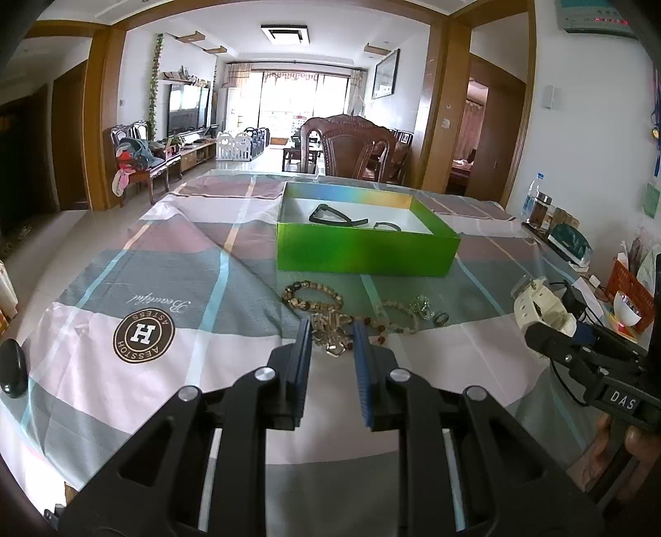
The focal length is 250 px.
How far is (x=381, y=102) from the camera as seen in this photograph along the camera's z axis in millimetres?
3756

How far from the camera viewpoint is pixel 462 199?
2.904ft

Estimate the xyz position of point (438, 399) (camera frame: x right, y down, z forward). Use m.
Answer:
(0.033, 0.043, 0.066)

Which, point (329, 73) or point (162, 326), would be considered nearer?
point (162, 326)

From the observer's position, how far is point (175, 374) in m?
0.189

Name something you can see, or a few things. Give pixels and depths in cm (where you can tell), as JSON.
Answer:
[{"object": "brown bead bracelet", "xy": [312, 295]}, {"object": "red bead bracelet", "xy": [374, 333]}, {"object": "clear bead bracelet", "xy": [397, 314]}, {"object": "ring", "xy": [440, 318]}, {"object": "wooden chair", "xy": [351, 149], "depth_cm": 109.4}, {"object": "small metal chain bracelet", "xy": [333, 345]}]

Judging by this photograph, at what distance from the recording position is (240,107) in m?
4.784

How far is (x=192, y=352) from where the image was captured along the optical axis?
21.3cm

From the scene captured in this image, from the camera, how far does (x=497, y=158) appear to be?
2598 mm

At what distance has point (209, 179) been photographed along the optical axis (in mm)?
684

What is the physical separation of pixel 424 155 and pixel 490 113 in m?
1.642

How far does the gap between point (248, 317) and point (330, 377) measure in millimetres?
114

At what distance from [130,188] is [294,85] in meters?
4.191

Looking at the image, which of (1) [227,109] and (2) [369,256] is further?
(1) [227,109]

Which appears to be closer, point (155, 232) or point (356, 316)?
point (356, 316)

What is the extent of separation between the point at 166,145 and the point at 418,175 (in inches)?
127.60

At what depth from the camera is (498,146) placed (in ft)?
8.334

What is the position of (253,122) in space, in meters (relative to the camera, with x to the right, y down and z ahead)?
(-1.787, -3.205, 5.008)
